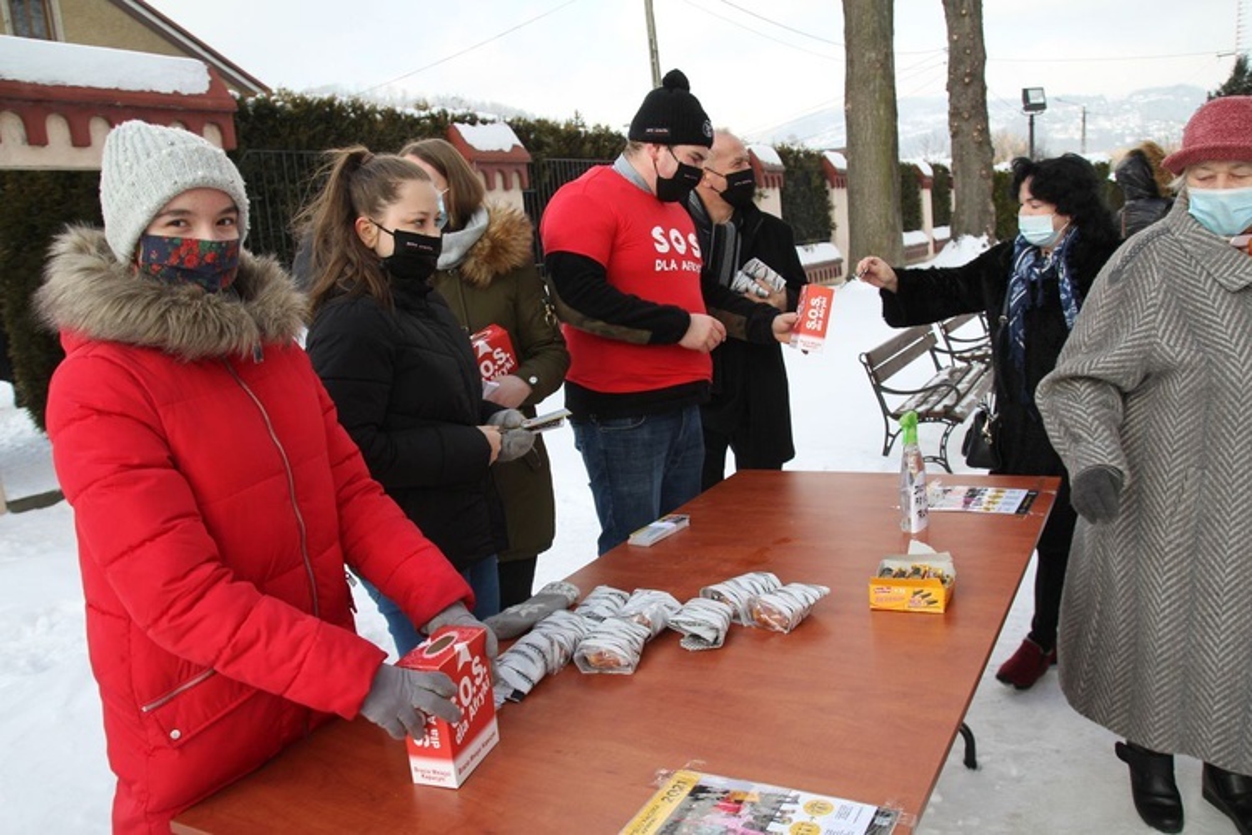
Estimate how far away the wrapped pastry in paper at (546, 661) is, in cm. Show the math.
Opposite edges: (494, 695), (588, 620)
Actual size ~ 22.5 cm
Size in the image = sqrt((588 - 494)**2 + (695 - 620)**2) = 120 px
Focal length ~ 950 px
Depth = focal length * actual size / size in the image = 950 * 22.5 / 120 = 178.1 cm
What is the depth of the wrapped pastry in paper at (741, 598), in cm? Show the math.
Opposite edges: (704, 587), (753, 624)
Actual size ~ 13.0 cm
Size in the image = sqrt((753 - 704)**2 + (624 - 587)**2) = 61 px
Depth = focal length * actual size / size in the image = 950 * 13.0 / 61 = 202.5 cm
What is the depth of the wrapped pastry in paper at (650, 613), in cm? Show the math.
Opposite edges: (628, 598), (668, 624)
Actual size ~ 9.7 cm
Size in the image = sqrt((668 - 628)**2 + (624 - 598)**2) = 48 px
Depth = focal length * actual size / size in the image = 950 * 9.7 / 48 = 192.0 cm
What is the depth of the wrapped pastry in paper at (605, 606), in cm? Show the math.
Opposite edges: (574, 611), (630, 595)
Actual size ~ 12.6 cm
Size in the image = sqrt((630 - 574)**2 + (611 - 595)**2) = 58 px
Depth = focal length * actual size / size in the image = 950 * 12.6 / 58 = 206.4 cm
